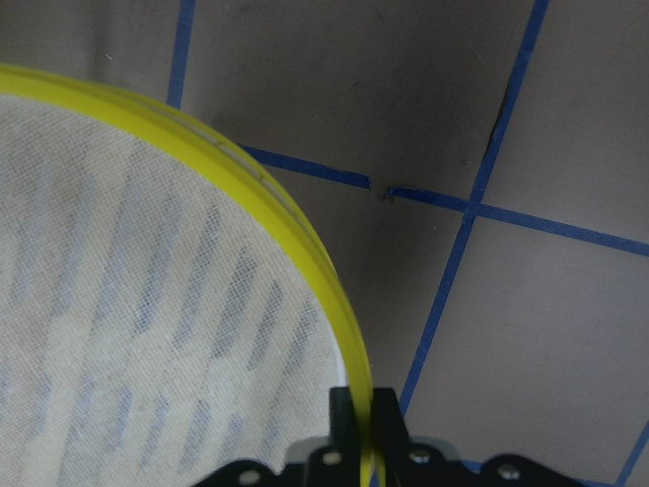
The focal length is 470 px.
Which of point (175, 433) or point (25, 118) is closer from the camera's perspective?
point (25, 118)

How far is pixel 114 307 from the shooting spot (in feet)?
0.52

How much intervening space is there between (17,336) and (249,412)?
0.08 meters

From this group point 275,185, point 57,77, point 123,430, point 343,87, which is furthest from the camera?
point 343,87

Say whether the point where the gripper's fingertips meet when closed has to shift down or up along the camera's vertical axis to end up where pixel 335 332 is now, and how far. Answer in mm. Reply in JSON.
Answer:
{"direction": "up", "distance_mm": 33}

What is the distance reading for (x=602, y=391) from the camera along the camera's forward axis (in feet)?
1.40

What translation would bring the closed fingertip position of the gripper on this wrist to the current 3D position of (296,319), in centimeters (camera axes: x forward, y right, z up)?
(0.3, -2.3, 3.3)

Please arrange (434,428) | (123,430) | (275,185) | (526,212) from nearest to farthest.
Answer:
(275,185), (123,430), (526,212), (434,428)

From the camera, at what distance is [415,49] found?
33.3 centimetres

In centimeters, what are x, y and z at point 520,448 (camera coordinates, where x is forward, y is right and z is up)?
(44.2, 18.0, -19.7)

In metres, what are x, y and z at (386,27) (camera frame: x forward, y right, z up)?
(0.328, 0.039, 0.149)

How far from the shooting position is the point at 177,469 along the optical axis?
0.580ft

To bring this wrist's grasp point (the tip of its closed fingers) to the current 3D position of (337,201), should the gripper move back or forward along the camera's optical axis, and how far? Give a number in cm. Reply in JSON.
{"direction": "forward", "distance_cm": 20.4}

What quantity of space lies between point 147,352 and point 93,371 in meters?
0.02

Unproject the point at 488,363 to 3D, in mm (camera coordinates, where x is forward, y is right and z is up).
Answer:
(413, 139, -109)

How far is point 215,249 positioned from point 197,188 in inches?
0.83

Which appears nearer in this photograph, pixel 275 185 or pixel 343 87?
pixel 275 185

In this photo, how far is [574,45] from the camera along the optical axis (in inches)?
13.23

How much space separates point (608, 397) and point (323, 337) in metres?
0.39

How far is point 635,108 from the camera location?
35.1 cm

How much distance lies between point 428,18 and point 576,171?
16.4 centimetres

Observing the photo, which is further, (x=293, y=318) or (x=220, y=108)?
(x=220, y=108)

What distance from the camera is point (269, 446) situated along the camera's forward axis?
176 mm

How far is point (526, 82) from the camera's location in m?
0.34

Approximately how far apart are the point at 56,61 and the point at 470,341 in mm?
386

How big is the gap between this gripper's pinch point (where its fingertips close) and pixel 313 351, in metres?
0.03

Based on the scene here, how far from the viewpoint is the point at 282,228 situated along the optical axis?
0.13 meters
